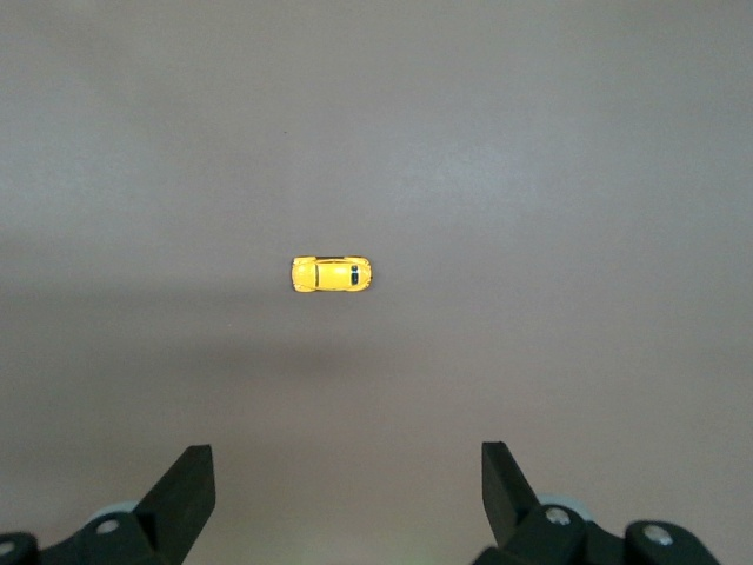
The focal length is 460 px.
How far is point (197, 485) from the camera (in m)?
0.143
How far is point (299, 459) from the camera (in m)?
0.664
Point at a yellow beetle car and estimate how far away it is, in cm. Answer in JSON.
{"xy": [314, 273], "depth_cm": 59.1}
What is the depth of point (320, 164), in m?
0.611
